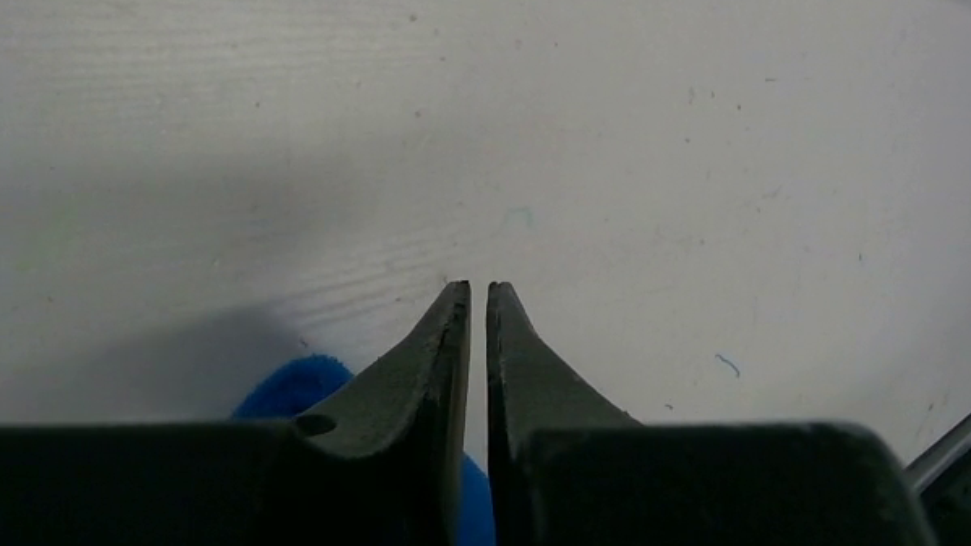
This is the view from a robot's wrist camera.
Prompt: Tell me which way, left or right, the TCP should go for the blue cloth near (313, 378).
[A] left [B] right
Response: A

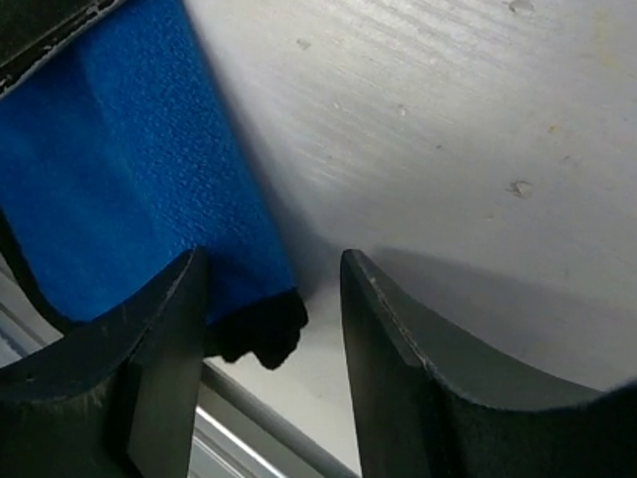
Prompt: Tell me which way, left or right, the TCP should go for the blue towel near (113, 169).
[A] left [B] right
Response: A

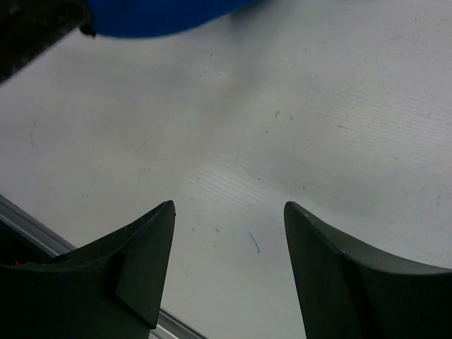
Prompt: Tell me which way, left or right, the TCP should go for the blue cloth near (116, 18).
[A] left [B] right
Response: A

